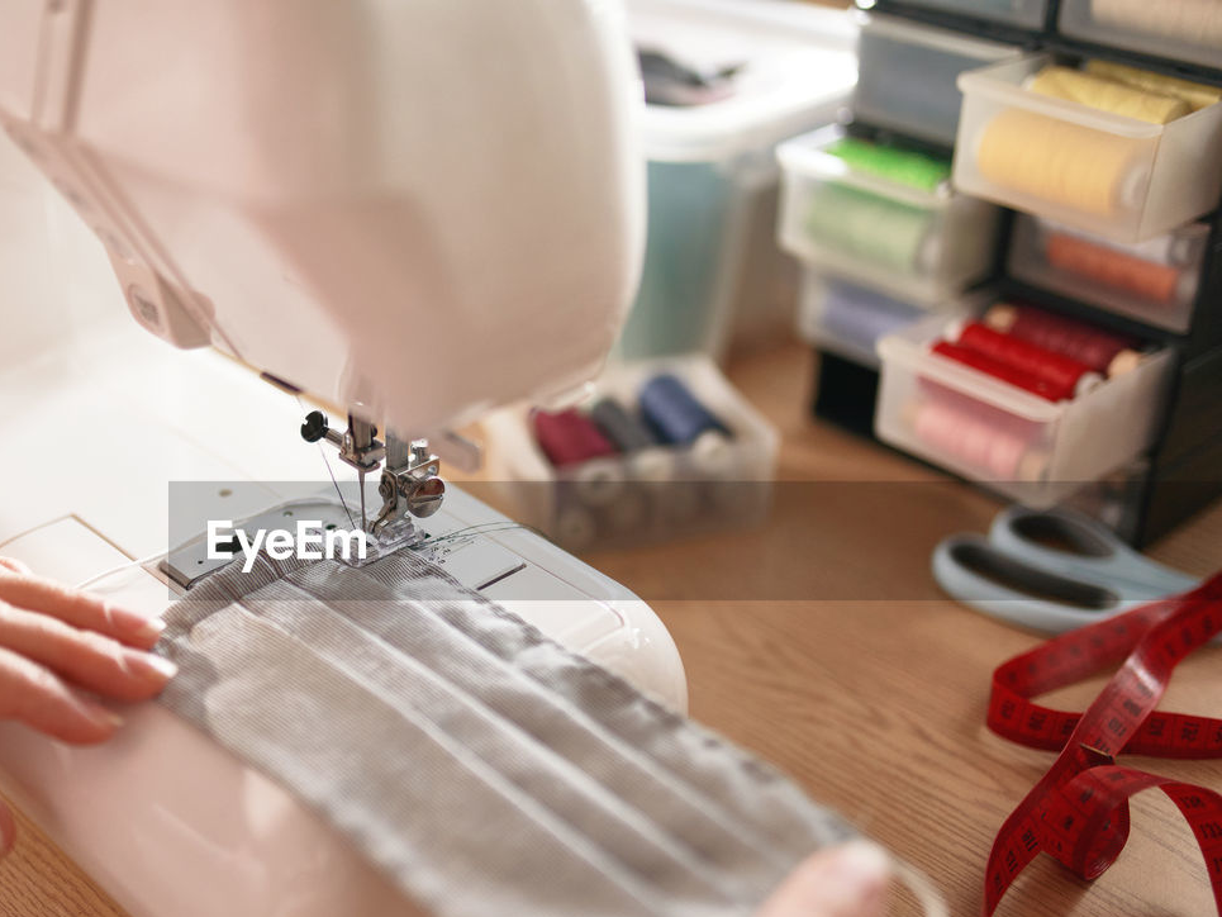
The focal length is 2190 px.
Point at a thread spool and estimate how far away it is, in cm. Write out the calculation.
Pixel: (1064, 162)
Edges: (979, 139), (1147, 185)
Size in pixels = √((1147 - 979)² + (185 - 139)²) = 174 px
True size ≈ 6.0 cm
Distance = focal length × true size / size in pixels = 2190 × 6.0 / 174 = 75.5 cm
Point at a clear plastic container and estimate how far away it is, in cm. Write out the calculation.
Pixel: (1009, 417)
Edges: (880, 392), (1150, 443)
Size in pixels = √((1150 - 880)² + (443 - 392)²) = 275 px
True size ≈ 10.1 cm
Distance = focal length × true size / size in pixels = 2190 × 10.1 / 275 = 80.4 cm
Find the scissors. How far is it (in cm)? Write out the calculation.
Pixel: (1050, 571)
Edges: (931, 565), (1197, 581)
Size in pixels = √((1197 - 931)² + (581 - 565)²) = 266 px
True size ≈ 9.6 cm
Distance = focal length × true size / size in pixels = 2190 × 9.6 / 266 = 79.0 cm
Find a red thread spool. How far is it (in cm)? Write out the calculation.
Pixel: (1020, 365)
Edges: (937, 342), (1101, 381)
Size in pixels = √((1101 - 937)² + (381 - 342)²) = 169 px
True size ≈ 6.2 cm
Distance = focal length × true size / size in pixels = 2190 × 6.2 / 169 = 80.3 cm
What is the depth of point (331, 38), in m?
0.53
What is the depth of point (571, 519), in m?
0.82
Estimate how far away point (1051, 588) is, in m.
0.79
